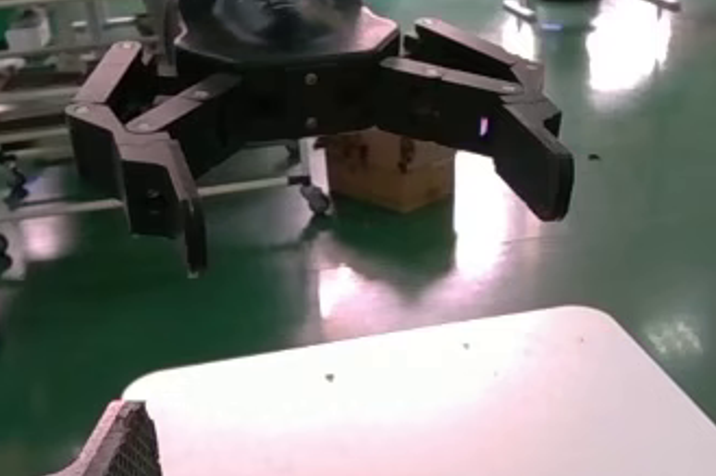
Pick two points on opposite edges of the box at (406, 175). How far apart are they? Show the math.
Actual size: about 41.9 cm
Opposite edges: (326, 154), (452, 187)
Apparent size = sqrt((452 - 326)^2 + (187 - 154)^2) = 130 px
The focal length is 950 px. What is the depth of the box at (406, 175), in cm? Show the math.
Distance from the camera = focal length * actual size / apparent size = 950 * 41.9 / 130 = 306.2 cm
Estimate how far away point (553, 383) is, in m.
1.017
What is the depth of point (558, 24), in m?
5.035
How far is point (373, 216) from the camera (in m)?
3.003
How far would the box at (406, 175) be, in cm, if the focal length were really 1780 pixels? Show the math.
Distance from the camera = focal length * actual size / apparent size = 1780 * 41.9 / 130 = 573.7 cm
